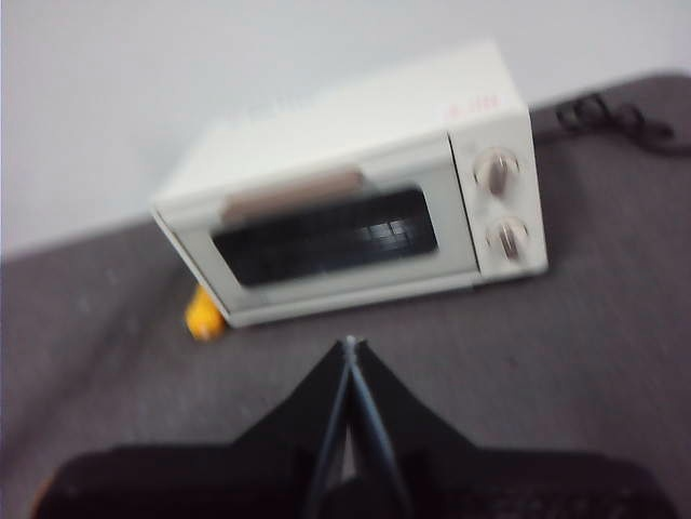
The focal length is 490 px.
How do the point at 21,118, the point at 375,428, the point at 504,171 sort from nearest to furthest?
the point at 375,428
the point at 504,171
the point at 21,118

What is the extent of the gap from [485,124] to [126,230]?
77.6 centimetres

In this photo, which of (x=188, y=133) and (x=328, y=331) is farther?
(x=188, y=133)

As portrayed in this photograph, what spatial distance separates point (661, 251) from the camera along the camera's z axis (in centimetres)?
49.4

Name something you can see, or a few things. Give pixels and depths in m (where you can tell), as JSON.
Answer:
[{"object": "black cable", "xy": [605, 114]}, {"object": "oven", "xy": [356, 184], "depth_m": 0.413}]

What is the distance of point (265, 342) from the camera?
1.871 feet

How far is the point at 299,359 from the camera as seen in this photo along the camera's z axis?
0.531 meters

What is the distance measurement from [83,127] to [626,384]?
35.52 inches

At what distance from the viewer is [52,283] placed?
86.1 centimetres

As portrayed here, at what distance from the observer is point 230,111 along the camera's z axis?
2.753 ft

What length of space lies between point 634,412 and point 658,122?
0.454 m

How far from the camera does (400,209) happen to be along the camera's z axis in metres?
0.456

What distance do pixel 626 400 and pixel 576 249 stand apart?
0.626ft

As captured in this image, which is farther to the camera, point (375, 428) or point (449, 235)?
point (449, 235)

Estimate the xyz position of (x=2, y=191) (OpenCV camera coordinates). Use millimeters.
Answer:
(-687, -129, 954)

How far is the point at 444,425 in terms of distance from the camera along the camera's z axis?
3.39 inches

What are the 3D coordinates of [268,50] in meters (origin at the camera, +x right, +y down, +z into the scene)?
(-0.135, -0.327, 0.770)

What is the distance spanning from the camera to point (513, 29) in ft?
2.460
